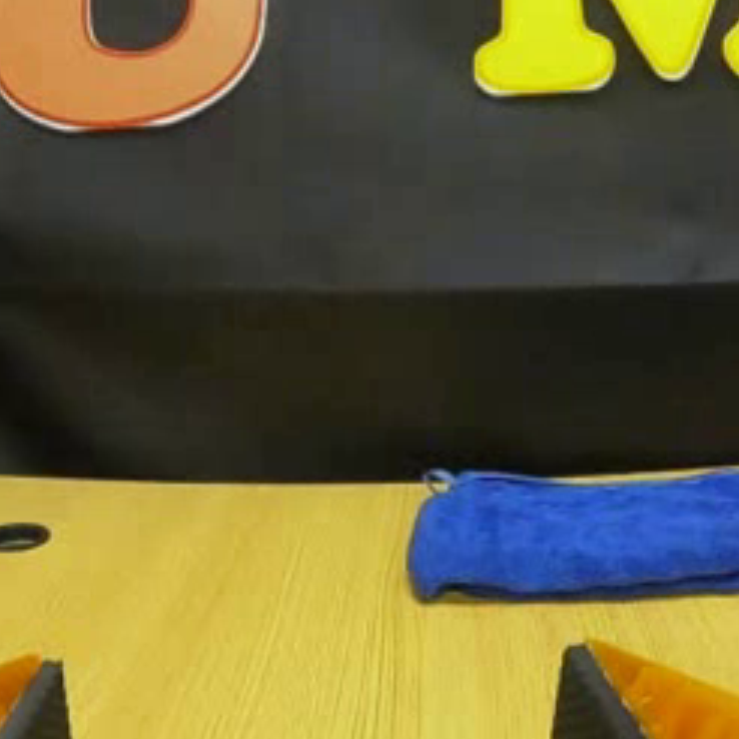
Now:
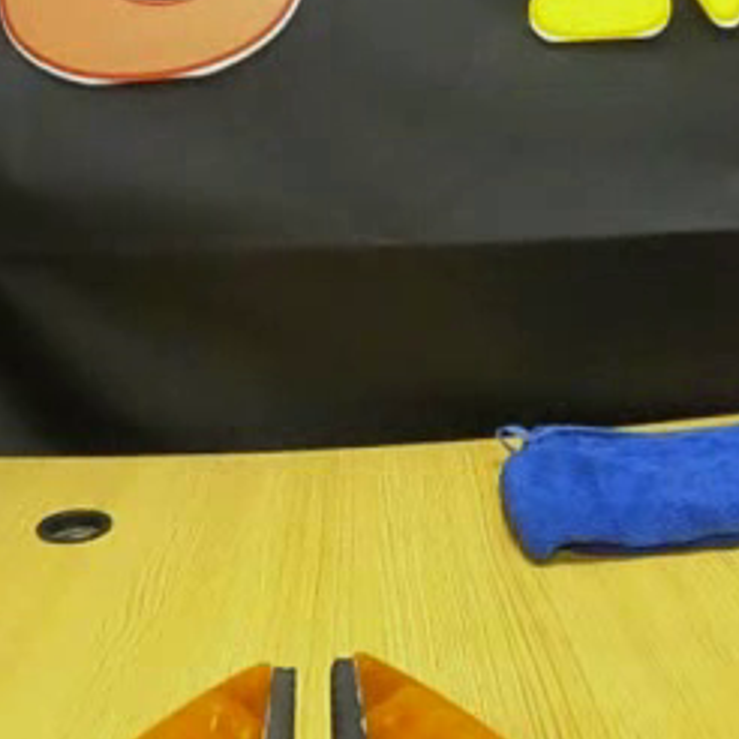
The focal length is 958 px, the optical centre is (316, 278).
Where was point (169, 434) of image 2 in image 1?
[129, 461]
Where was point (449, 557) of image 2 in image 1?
[343, 590]
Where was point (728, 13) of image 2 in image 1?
[673, 66]
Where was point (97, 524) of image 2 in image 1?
[36, 537]
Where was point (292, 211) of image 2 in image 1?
[242, 255]
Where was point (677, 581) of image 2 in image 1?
[552, 627]
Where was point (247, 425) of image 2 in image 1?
[199, 456]
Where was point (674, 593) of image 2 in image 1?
[544, 639]
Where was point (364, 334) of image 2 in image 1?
[308, 374]
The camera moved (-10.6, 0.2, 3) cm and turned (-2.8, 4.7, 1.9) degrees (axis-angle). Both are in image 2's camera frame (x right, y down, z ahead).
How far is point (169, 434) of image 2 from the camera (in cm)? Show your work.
In image 1: (129, 461)
Lens distortion: too large to triangulate
Depth by eye ≈ 78.8 cm
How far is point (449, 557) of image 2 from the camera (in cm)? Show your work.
In image 1: (343, 590)
Lens distortion: too large to triangulate
Depth by eye ≈ 55.3 cm
